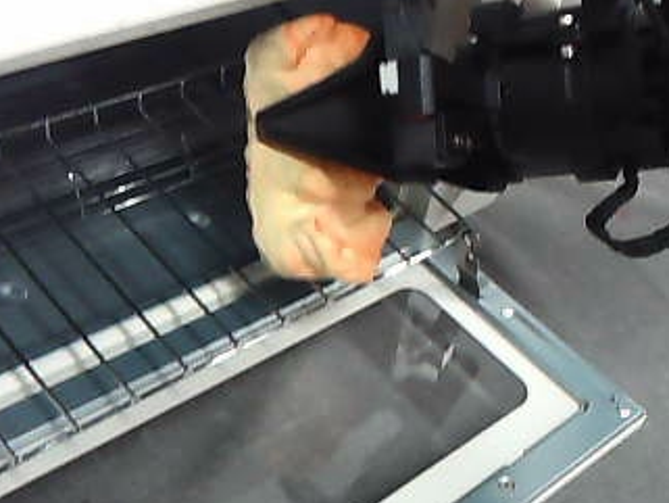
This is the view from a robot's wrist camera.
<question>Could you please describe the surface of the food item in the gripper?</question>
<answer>It has a bumpy, uneven surface with pale yellow and orange-brown patches.</answer>
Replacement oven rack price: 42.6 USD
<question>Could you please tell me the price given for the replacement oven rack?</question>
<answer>The replacement oven rack is priced at 42.6 USD.</answer>
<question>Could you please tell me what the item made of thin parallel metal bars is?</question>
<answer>A wire rack</answer>
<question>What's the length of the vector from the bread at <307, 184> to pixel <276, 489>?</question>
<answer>13.9 centimeters</answer>
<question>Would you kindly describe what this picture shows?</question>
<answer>A black gripper is holding a piece of bread-like food over the wire rack of a small oven with its door open.</answer>
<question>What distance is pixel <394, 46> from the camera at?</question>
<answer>34.8 centimeters</answer>
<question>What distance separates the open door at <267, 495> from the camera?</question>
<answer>41.9 centimeters</answer>
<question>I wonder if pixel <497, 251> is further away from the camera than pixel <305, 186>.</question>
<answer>yes</answer>
